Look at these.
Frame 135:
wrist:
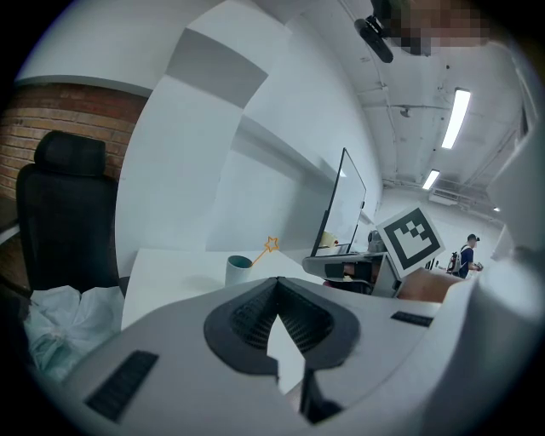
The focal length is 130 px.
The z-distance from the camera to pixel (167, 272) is 34 centimeters.
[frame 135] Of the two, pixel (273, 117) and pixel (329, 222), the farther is pixel (329, 222).
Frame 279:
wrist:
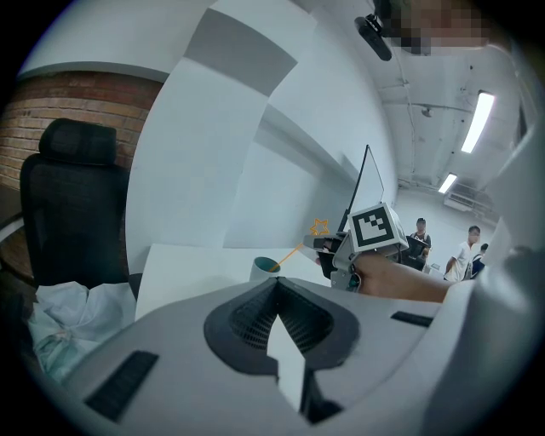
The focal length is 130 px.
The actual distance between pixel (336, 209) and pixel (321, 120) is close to 97 centimeters.
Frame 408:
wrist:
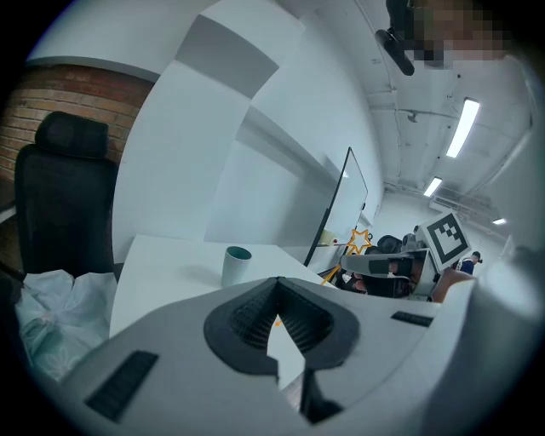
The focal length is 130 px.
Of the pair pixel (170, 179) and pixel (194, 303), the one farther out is pixel (170, 179).
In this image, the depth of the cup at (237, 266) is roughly 33 centimeters.
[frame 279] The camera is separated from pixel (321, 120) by 70 centimeters.
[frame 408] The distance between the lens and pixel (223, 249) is 57 centimeters.
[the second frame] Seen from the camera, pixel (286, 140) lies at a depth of 78 centimeters.
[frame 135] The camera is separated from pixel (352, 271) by 14 centimeters.
